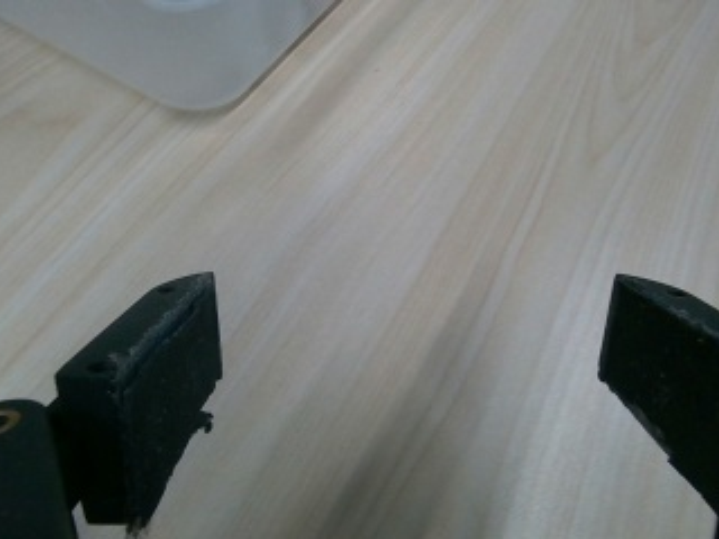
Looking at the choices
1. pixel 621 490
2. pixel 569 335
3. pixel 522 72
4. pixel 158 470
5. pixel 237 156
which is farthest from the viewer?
pixel 522 72

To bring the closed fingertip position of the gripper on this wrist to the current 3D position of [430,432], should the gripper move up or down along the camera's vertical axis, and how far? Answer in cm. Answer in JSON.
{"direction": "down", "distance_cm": 3.8}

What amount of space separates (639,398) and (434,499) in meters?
0.065

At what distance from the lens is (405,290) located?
6.15 inches

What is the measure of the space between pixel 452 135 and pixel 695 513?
0.469ft

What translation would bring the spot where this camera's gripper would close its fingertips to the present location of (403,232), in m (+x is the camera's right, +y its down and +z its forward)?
(0.003, -0.020, 0.053)

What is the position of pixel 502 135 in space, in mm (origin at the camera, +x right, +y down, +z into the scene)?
(56, -52, 190)

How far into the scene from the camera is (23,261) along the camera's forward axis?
0.149 meters

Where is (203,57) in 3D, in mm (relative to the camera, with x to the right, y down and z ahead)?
(-48, -65, 150)

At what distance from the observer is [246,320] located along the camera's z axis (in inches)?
5.80

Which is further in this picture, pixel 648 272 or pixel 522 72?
pixel 522 72

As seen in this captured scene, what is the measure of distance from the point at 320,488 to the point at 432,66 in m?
0.167

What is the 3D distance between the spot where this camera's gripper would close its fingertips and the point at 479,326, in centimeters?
4.8

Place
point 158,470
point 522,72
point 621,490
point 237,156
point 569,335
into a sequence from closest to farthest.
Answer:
point 158,470 < point 621,490 < point 569,335 < point 237,156 < point 522,72

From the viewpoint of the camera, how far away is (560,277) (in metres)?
0.163

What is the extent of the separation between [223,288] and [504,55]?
0.156 m

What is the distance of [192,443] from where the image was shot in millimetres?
130

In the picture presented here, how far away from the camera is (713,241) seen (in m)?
0.175

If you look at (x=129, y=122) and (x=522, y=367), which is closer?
(x=522, y=367)

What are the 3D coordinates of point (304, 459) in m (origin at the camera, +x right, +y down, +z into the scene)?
(-0.015, 0.051, 0.131)

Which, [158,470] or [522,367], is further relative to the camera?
[522,367]

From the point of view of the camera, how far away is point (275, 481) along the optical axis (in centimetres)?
12.8

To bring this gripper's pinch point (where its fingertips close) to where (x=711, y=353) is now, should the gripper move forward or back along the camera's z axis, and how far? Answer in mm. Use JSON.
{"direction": "back", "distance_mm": 43}

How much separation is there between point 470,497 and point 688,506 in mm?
62

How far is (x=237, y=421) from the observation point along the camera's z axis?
5.27 inches

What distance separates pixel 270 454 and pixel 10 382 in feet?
0.242

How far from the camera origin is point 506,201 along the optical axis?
17.6cm
